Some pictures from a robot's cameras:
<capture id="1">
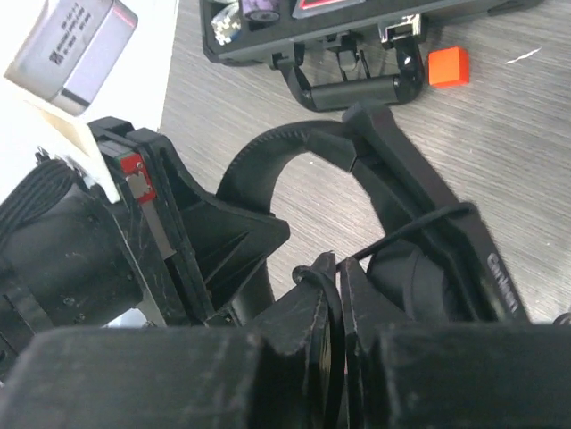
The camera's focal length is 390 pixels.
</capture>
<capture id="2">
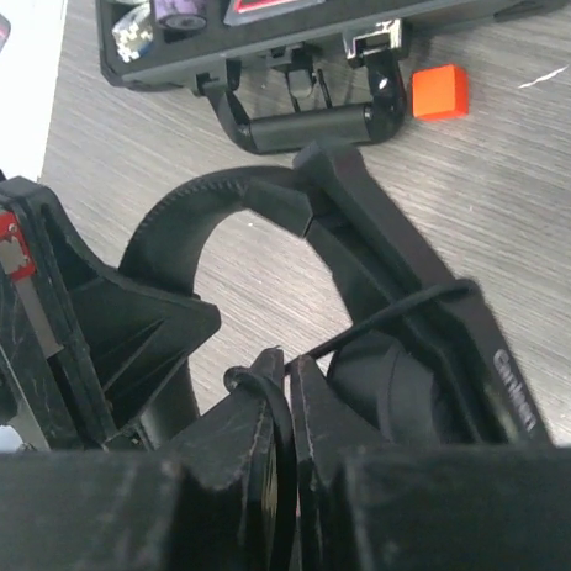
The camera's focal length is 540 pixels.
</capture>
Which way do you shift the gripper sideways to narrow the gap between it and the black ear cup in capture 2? right
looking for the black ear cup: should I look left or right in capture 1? right
